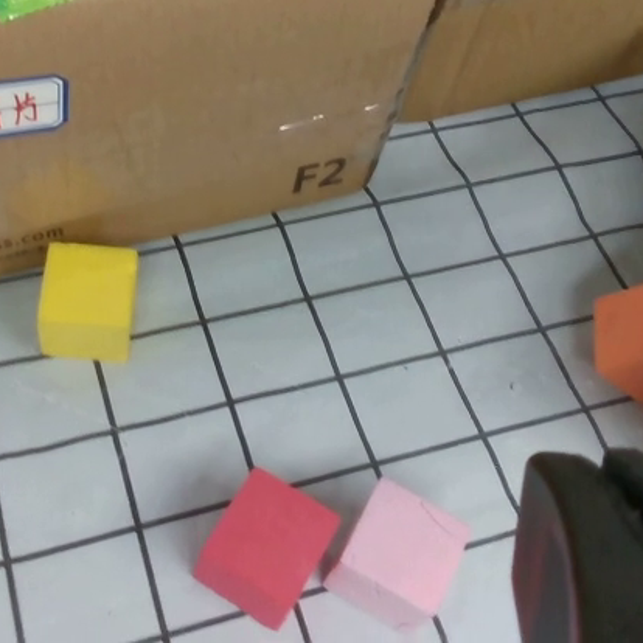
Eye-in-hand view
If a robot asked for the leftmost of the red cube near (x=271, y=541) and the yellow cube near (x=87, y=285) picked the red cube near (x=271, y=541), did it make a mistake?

Yes

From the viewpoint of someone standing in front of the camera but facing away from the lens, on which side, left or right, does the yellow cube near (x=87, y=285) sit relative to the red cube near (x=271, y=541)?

Left

